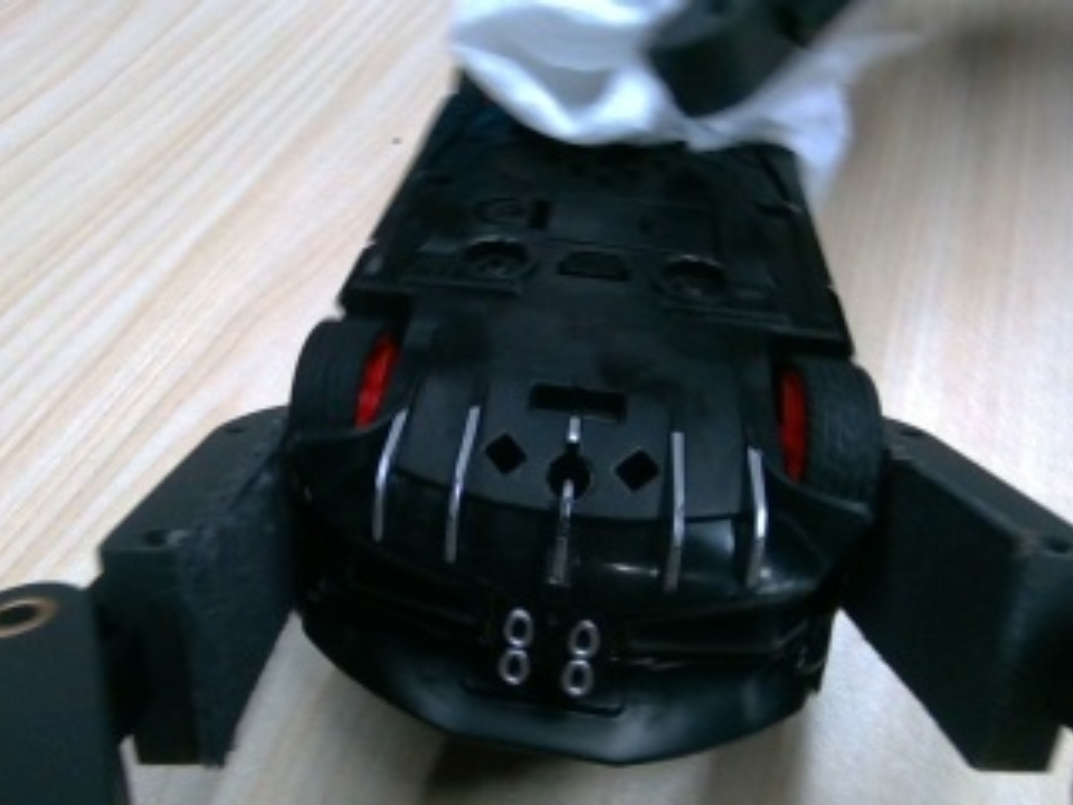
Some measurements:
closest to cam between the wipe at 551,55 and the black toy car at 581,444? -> black toy car
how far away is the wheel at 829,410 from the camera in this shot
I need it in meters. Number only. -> 0.074
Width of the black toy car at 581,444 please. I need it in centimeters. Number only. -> 6.1
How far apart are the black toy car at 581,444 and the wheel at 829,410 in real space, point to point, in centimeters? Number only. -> 2.6
